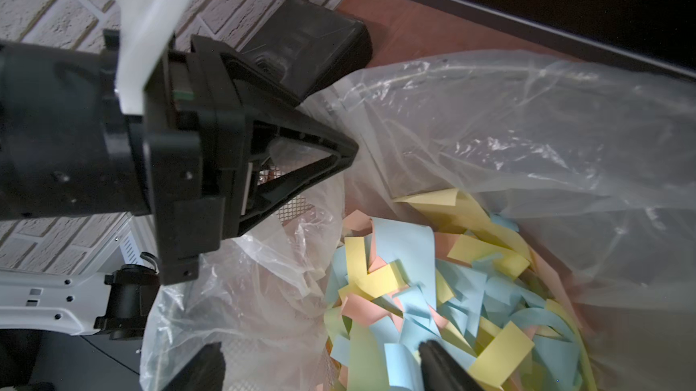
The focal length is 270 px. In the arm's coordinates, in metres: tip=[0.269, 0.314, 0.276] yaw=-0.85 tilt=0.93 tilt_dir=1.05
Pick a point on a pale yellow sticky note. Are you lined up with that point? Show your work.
Pale yellow sticky note: at (472, 250)
Spot straight below the gripper: (388, 343)
Gap right in the picture ≈ 0.065 m
Gap up in the picture ≈ 0.059 m
Picture right, in the arm's axes = (cos(yaw), sin(yaw)) = (cos(-0.85), sin(-0.85)) = (0.660, -0.751)
Picture up, in the arm's axes = (-sin(yaw), cos(yaw)) = (0.751, 0.660)
Move = gap right × picture right + gap up × picture up = 0.065 × (0.660, -0.751) + 0.059 × (0.751, 0.660) = (0.087, -0.010) m
Goal = tip + move = (0.269, 0.314) + (0.087, -0.010) = (0.356, 0.304) m
Length of the move = √(0.087² + (-0.010)²) = 0.088 m
Lined up (within 0.02 m)? 0.088 ≥ 0.02, so no
